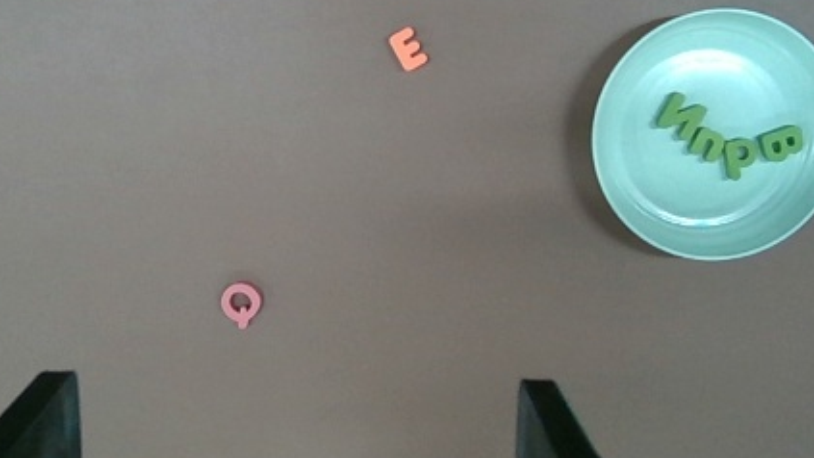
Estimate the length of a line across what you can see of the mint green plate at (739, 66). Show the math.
Physical size ≈ 19.7 cm
Opposite edges: (719, 10), (719, 258)
Size in the image = 258 - 10 = 248 px
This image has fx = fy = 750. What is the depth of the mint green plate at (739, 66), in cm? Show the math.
Depth = focal length * physical size / size in the image = 750 * 19.7 / 248 = 59.6 cm
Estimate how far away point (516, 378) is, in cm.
63.0
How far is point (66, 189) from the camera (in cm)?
62.4
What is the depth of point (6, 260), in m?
0.631
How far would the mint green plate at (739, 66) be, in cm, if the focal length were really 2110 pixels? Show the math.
Depth = focal length * physical size / size in the image = 2110 * 19.7 / 248 = 167.6 cm
